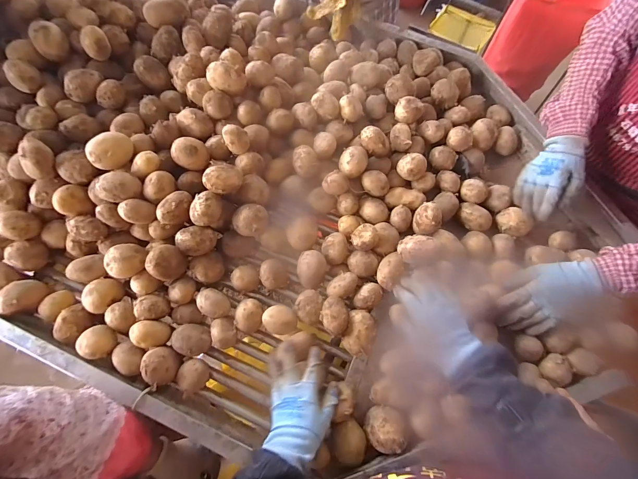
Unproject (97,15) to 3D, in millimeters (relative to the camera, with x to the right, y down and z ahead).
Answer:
(-472, -476, 633)

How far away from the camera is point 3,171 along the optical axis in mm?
566

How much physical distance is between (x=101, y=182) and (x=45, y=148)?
0.120 meters

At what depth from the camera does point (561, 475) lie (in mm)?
306

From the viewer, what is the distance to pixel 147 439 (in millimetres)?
467

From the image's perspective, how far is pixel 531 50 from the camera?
122.5cm

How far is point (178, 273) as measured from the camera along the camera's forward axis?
0.532m

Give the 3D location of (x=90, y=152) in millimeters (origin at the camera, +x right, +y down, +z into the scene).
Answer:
(-393, -149, 511)

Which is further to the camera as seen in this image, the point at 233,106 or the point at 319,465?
the point at 233,106

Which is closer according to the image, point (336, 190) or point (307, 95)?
point (336, 190)

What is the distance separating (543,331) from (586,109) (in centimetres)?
41.2

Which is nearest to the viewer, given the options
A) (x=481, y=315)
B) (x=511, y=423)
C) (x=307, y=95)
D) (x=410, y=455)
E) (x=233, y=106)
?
(x=511, y=423)

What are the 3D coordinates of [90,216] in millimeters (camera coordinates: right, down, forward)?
(-415, -41, 541)

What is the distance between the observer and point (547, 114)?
23.02 inches

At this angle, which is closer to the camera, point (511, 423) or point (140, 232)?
point (511, 423)

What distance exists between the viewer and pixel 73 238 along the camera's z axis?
21.53 inches

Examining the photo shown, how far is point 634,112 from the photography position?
1.778 ft

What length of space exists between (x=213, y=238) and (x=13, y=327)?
0.356 meters

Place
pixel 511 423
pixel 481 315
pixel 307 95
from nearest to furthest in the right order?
pixel 511 423, pixel 481 315, pixel 307 95

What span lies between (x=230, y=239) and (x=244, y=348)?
209mm

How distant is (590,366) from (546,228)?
0.964ft

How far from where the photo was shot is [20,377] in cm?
138.3

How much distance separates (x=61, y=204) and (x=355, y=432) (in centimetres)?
63.0
